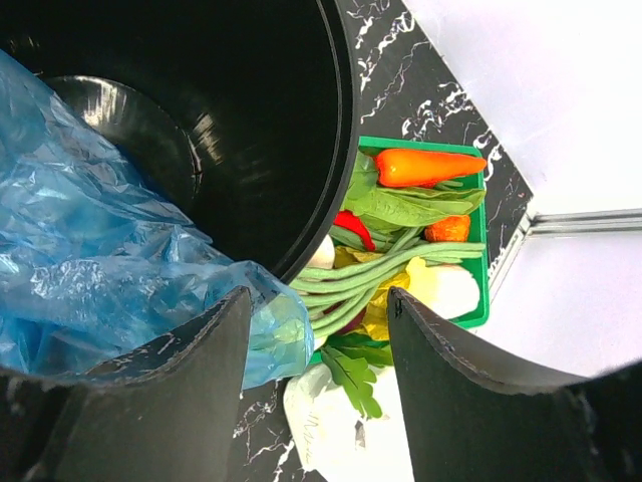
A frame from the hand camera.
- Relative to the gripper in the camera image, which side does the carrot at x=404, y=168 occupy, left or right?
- right
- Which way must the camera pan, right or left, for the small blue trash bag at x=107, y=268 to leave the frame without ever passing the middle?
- right
